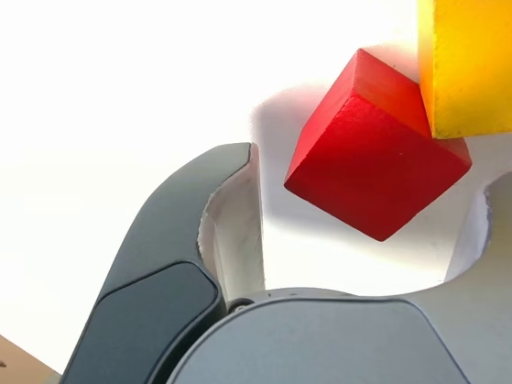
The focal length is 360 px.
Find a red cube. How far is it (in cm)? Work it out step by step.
Location: (372, 166)
Opposite edges: (338, 217), (420, 97)
Apparent size = sqrt((420 - 338)^2 + (217 - 97)^2) = 145 px
True size ≈ 4.5 cm
Distance = focal length * true size / apparent size = 360 * 4.5 / 145 = 11.2 cm
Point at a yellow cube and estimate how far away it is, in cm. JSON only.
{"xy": [486, 47], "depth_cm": 8.1}
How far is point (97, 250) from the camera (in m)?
0.24
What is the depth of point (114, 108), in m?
0.17
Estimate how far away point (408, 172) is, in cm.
10.2
